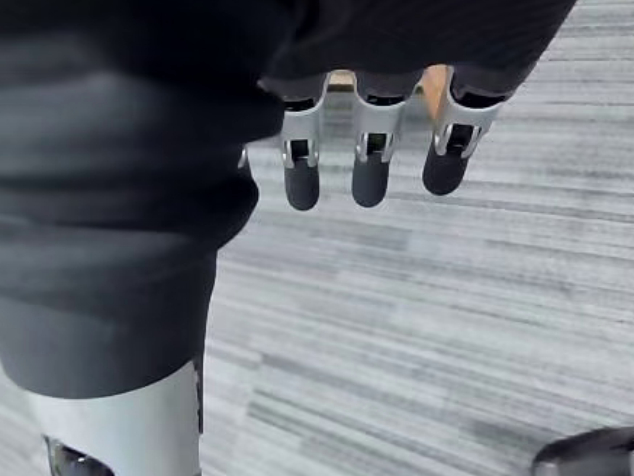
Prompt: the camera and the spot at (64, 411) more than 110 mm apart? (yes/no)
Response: No.

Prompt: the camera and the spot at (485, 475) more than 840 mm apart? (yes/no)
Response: No.

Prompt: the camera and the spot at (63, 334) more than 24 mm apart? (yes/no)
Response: Yes.

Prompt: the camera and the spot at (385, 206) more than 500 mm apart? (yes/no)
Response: Yes.

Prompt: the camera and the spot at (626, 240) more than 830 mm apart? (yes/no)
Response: No.

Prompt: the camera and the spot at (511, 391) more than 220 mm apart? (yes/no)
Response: Yes.

